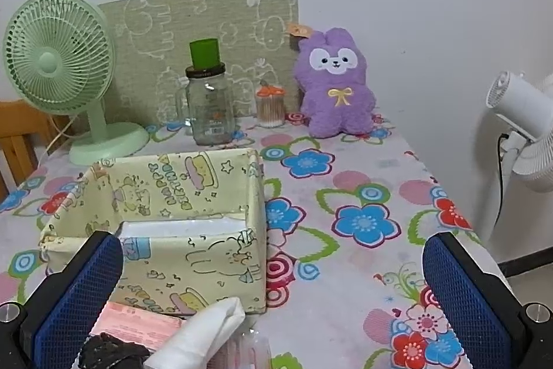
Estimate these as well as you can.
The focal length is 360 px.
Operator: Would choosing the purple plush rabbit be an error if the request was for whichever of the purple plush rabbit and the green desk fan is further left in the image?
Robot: yes
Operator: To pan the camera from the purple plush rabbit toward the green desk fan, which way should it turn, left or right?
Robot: left
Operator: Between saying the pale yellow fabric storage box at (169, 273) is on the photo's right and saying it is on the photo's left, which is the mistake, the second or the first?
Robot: the first
